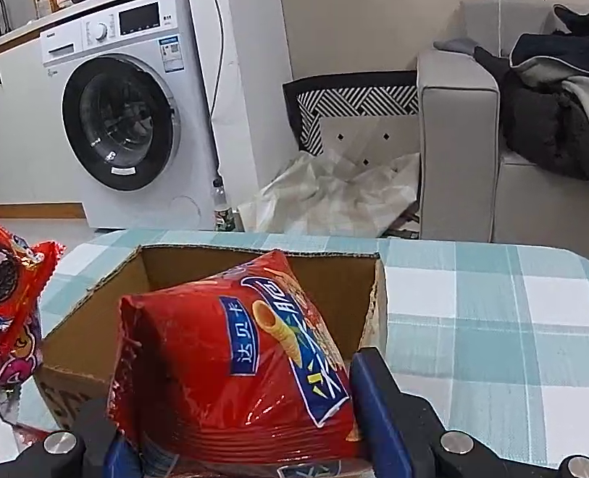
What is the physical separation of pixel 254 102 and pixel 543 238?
960 millimetres

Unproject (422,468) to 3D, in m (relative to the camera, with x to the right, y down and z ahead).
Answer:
(0.025, 0.042, 0.072)

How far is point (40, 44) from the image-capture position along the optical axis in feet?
4.629

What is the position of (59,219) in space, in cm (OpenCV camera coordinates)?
(-109.7, -9.6, 187.7)

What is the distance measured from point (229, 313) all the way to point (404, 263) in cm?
39.8

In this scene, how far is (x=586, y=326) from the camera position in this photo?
13.48 inches

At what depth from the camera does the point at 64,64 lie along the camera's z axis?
4.381ft

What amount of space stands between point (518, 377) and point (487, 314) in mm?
81

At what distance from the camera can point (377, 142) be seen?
70.46 inches

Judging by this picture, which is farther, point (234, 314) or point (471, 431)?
point (471, 431)

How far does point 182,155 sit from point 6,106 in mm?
981

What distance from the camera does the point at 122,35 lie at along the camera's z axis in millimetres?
1242

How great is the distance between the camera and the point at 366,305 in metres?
0.320

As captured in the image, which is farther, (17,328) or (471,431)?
(471,431)

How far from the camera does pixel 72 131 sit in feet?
4.702

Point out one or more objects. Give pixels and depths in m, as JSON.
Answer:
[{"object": "puffy red crisp bag", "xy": [236, 370], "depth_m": 0.091}, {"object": "box", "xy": [91, 308], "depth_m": 0.291}]

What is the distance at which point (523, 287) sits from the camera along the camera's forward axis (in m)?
0.406

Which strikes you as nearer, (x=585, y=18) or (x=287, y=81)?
(x=585, y=18)
